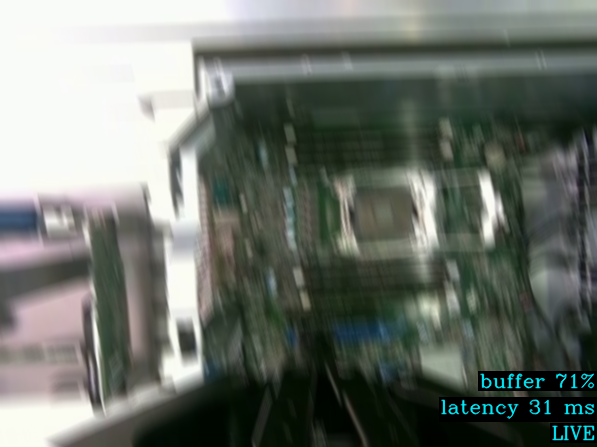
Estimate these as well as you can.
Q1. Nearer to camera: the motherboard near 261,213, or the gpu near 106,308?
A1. gpu

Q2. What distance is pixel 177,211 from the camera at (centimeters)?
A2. 22.4

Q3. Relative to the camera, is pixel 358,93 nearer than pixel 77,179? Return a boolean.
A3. True

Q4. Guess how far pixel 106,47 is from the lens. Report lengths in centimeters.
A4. 36.5

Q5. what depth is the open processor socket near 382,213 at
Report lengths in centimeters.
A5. 35.9

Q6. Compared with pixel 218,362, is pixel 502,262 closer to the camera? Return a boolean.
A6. False

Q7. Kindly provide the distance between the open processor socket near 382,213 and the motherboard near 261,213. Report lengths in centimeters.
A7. 11.8

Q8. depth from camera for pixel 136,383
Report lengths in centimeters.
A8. 34.8

